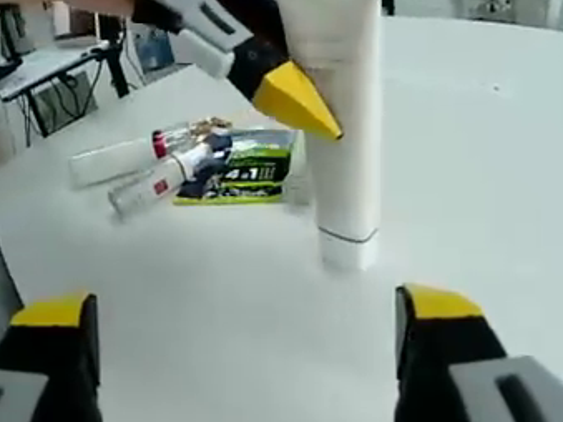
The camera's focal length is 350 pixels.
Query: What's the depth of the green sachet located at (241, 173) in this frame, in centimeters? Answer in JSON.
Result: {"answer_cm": 36.9}
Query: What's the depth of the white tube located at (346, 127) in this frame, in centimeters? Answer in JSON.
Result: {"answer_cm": 18.1}
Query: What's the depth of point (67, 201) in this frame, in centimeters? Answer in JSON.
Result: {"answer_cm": 38.0}
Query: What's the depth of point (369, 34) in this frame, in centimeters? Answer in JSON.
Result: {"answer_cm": 15.1}
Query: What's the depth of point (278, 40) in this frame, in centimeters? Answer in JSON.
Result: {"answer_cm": 19.1}
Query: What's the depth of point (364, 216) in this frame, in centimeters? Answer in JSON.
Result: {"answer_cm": 22.1}
